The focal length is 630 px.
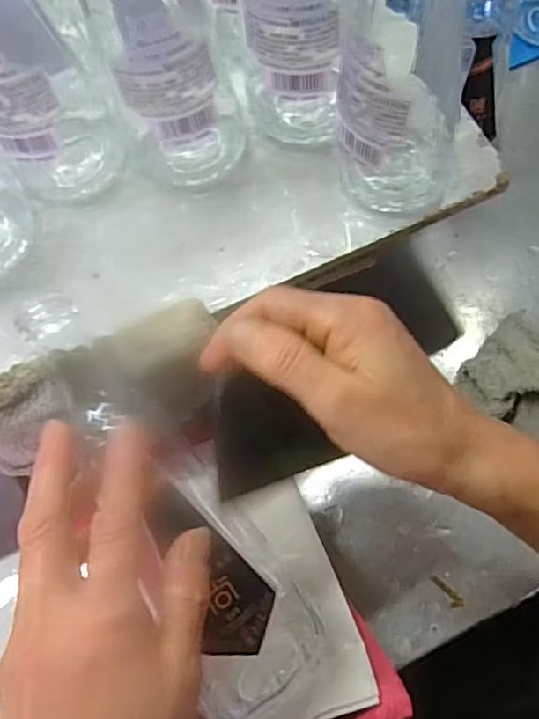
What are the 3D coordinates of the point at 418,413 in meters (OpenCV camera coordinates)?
(0.059, 0.021, 0.245)

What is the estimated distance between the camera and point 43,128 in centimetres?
32.4

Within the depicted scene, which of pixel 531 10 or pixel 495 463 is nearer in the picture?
pixel 495 463

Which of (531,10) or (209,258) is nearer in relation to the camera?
(209,258)

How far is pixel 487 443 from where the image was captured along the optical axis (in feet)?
0.812

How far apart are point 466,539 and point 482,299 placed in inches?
6.64

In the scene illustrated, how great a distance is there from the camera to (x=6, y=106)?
0.307m

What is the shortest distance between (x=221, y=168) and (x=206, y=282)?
0.074m

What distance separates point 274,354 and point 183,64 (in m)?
0.146

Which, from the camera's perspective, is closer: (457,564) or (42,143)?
(42,143)

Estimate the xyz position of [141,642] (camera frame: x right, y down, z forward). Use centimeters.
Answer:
(-4.6, 10.4, 24.8)

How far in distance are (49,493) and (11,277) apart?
142 millimetres

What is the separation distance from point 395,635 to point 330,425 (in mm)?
191

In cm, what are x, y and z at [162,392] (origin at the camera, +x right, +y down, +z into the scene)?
(-4.7, 1.4, 29.4)

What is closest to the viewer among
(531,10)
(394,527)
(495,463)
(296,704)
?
(495,463)

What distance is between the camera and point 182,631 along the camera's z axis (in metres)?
0.257

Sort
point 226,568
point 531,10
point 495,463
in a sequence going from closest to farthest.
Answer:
point 495,463 < point 226,568 < point 531,10

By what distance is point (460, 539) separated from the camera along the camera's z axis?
0.392 meters

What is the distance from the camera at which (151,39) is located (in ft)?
0.913

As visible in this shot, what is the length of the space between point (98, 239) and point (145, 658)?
22.3 cm

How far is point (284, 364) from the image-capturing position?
0.256 m

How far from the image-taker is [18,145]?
0.330 meters

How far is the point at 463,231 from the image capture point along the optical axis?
0.471m
